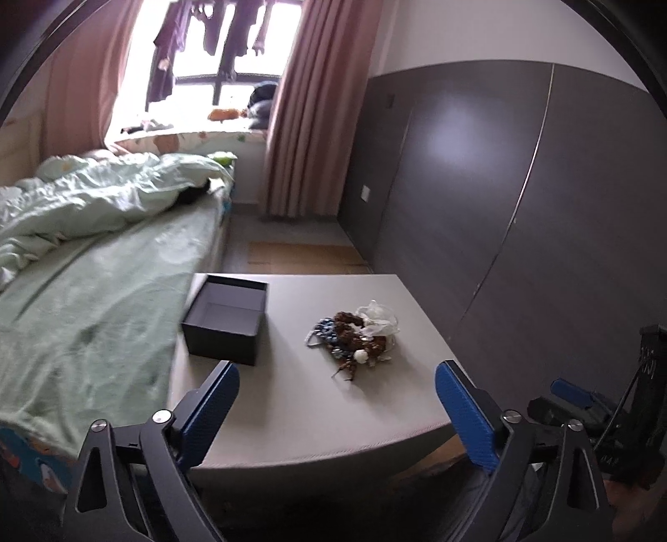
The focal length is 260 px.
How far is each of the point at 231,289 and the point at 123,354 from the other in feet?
0.66

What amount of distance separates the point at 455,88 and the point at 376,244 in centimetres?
90.1

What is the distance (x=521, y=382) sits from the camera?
1.750 ft

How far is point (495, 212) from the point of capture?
635 mm

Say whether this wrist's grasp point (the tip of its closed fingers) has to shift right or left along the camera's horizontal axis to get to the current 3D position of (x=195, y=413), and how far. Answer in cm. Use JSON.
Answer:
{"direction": "left", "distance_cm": 4.7}

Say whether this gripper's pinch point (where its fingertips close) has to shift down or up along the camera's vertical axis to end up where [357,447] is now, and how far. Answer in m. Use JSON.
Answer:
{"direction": "down", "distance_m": 0.140}

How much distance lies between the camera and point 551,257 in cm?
46.5

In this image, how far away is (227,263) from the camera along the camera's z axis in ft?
4.06

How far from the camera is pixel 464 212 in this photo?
29.86 inches

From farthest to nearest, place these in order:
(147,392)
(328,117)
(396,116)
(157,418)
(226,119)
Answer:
(226,119)
(328,117)
(396,116)
(147,392)
(157,418)

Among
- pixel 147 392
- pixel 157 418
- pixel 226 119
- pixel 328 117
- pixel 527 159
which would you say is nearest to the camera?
pixel 157 418

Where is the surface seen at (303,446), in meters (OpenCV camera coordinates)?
(-0.034, 0.168, 0.238)

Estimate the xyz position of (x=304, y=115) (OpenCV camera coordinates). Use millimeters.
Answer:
(-189, -1079, 1310)

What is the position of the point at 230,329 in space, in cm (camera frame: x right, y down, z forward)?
(-15.2, 5.7, 35.0)

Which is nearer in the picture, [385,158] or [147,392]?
[147,392]

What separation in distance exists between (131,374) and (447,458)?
2.730 feet

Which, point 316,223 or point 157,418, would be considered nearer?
point 157,418

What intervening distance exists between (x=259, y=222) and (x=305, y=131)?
2.299 feet

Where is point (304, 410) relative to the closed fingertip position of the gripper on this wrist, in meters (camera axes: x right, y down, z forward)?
(-0.036, 0.107, 0.148)

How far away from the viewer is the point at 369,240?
4.696 feet

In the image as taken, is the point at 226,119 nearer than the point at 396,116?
No

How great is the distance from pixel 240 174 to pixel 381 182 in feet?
3.19

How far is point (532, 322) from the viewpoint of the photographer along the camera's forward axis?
0.52 metres

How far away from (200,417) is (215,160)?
1403 mm

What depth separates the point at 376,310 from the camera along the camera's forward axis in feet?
1.31

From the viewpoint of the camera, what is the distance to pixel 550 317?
0.47m

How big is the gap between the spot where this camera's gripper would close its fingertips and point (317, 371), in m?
0.22
